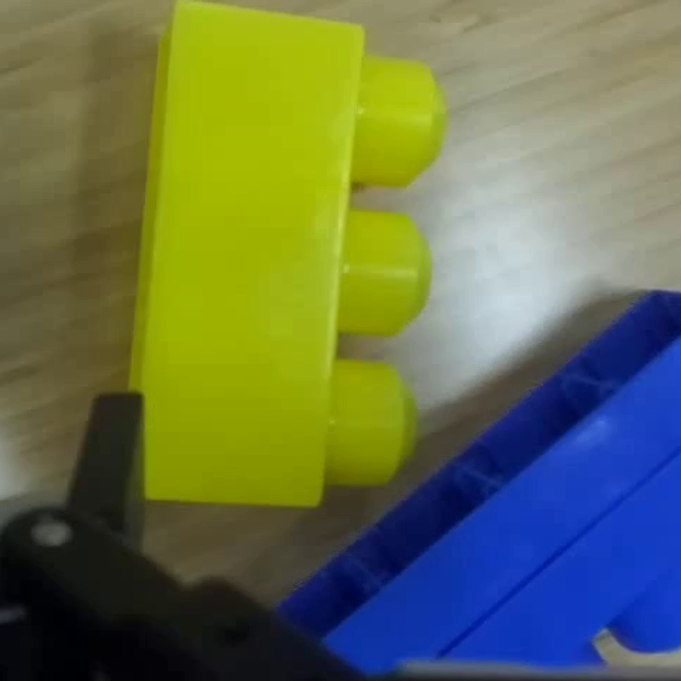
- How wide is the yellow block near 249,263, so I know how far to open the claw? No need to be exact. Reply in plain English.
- For the yellow block near 249,263, the width is 2 inches.
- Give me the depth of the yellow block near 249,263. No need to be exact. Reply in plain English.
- The yellow block near 249,263 lies at roughly 7 inches from the camera.
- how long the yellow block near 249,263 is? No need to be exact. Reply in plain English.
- The real-world length of the yellow block near 249,263 comes to approximately 4 inches.
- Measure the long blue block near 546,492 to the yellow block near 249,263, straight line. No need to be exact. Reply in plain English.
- The real-world distance between the long blue block near 546,492 and the yellow block near 249,263 is approximately 3 inches.
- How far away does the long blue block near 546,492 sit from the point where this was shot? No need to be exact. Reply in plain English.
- Along the camera's viewing axis, the long blue block near 546,492 is 8 inches out.
